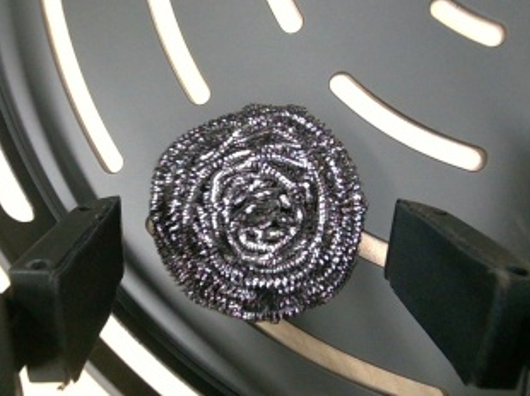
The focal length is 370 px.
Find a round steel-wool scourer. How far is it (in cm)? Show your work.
Pixel: (260, 207)
Edge pixels: (161, 257), (356, 173)
Span in the image = sqrt((356 - 161)**2 + (257 - 173)**2) = 212 px
Real span ~ 5.6 cm
Distance from the camera = focal length * real span / span in the image = 370 * 5.6 / 212 = 9.8 cm
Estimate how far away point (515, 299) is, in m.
0.061
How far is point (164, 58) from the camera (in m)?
0.137
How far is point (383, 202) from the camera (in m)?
0.128
